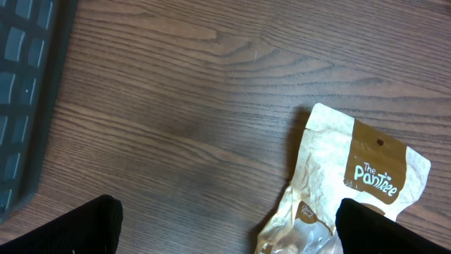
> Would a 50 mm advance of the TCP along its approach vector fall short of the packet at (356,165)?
yes
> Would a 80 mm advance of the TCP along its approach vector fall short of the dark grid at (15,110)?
yes
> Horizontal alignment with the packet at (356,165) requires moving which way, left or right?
right
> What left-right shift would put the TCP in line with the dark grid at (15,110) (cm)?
18.5 cm left
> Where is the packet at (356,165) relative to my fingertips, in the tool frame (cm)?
11.7 cm right; 4.8 cm down; 9.9 cm forward
